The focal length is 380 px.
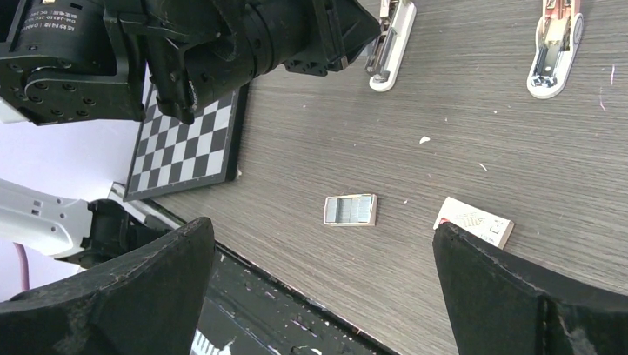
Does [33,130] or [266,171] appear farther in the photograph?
[33,130]

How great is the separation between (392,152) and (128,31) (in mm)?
256

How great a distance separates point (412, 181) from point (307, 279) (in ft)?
0.511

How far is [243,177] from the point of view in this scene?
20.89 inches

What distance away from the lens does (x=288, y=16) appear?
10.38 inches

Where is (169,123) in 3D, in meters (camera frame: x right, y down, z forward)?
(-0.256, -0.095, 0.678)

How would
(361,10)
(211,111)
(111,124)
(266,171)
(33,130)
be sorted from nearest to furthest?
(361,10) → (266,171) → (211,111) → (33,130) → (111,124)

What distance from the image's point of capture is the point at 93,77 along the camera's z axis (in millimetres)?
213

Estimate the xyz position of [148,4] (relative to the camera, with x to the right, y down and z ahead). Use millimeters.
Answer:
(-84, -88, 196)

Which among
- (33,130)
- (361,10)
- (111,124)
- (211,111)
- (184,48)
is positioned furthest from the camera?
(111,124)

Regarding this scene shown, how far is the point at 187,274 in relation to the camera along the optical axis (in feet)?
0.405

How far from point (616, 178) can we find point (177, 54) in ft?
0.980

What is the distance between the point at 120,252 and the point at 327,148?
12.47 inches

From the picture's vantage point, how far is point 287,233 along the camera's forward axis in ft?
1.458

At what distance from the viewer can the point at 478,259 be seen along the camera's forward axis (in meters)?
0.103

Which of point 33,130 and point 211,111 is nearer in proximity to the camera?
point 211,111

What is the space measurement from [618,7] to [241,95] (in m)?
0.448

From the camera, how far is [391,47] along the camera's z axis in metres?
0.400

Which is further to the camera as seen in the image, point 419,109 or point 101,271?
point 419,109

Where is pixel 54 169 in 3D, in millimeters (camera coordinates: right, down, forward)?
(-496, -16, 737)

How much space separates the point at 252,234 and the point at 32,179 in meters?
0.507

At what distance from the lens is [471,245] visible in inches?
4.36

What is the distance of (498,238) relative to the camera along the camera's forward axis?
0.908 ft
